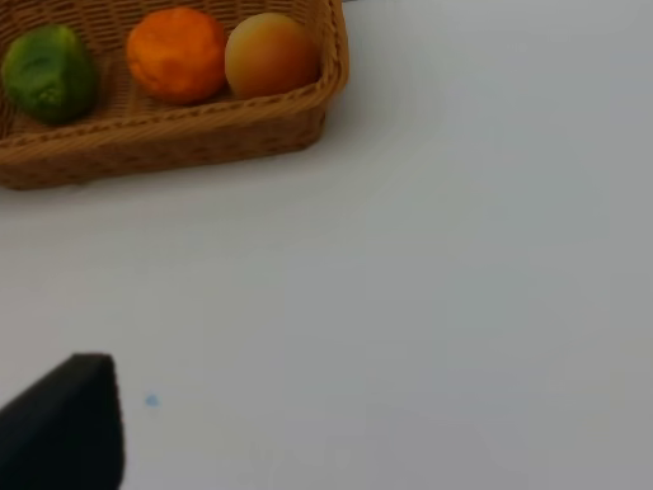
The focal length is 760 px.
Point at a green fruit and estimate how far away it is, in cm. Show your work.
Location: (48, 67)
Edges: (9, 96), (91, 55)
Apparent size = √((91 − 9)² + (96 − 55)²) = 92 px
True size ≈ 6.4 cm
Depth = focal length × true size ÷ apparent size = 760 × 6.4 ÷ 92 = 52.9 cm
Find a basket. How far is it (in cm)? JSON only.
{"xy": [135, 133], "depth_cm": 48.9}
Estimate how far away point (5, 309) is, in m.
0.490
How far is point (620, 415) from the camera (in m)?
0.393
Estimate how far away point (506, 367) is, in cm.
42.0
